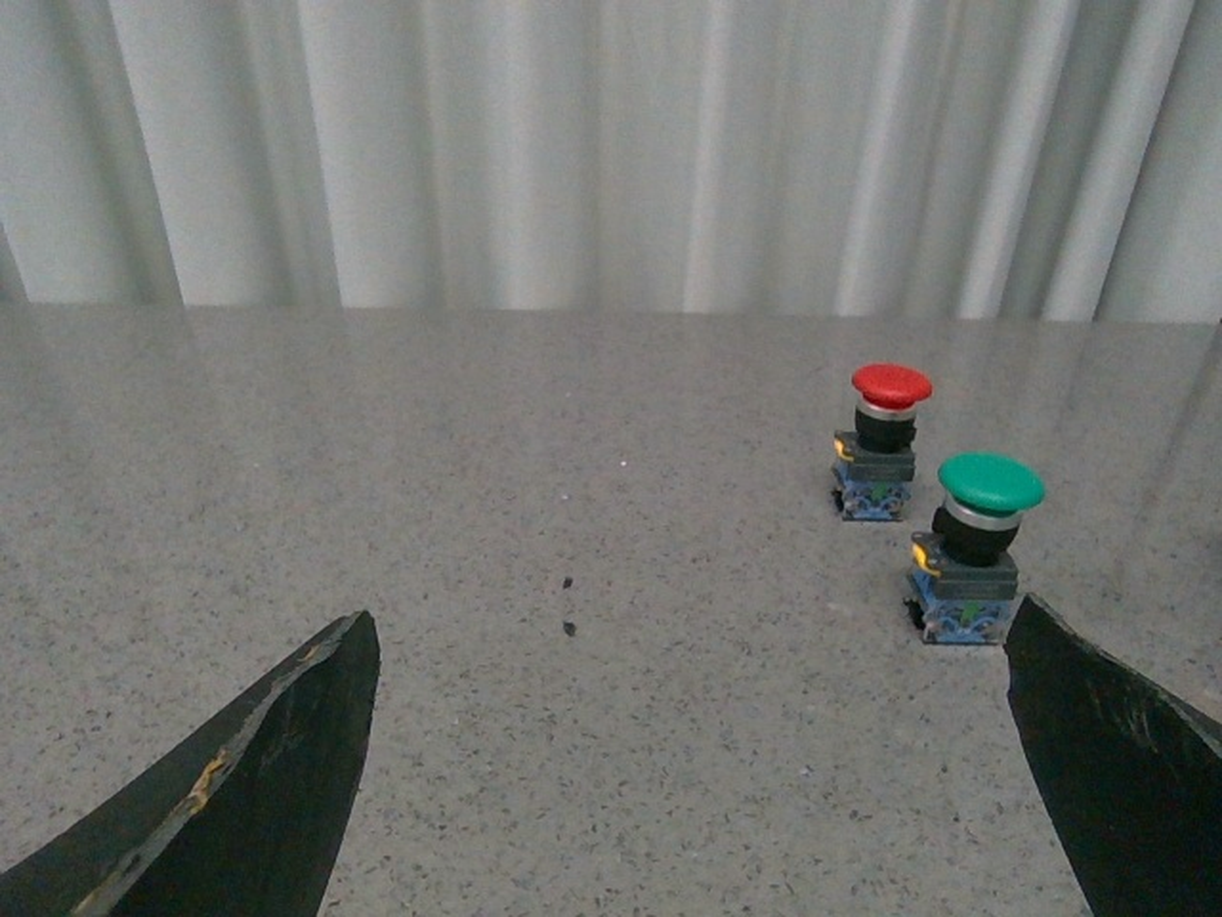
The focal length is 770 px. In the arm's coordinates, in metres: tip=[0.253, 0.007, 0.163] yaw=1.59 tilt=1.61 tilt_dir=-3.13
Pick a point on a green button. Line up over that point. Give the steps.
Green button: at (986, 482)
Where the gripper would land: below the picture
Gap right in the picture ~ 0.139 m
Gap up in the picture ~ 0.176 m
Picture right, in the arm's axes = (cos(yaw), sin(yaw)) = (cos(1.59), sin(1.59)) = (-0.019, 1.000)
Picture up, in the arm's axes = (-sin(yaw), cos(yaw)) = (-1.000, -0.019)
Move = gap right * picture right + gap up * picture up = 0.139 * (-0.019, 1.000) + 0.176 * (-1.000, -0.019) = (-0.179, 0.136) m
Goal = tip + move = (0.253, 0.007) + (-0.179, 0.136) = (0.074, 0.143) m
Length of the move = sqrt((-0.179)**2 + 0.136**2) = 0.225 m
Lined up to begin with (within 0.02 m)? 0.225 >= 0.02, so no
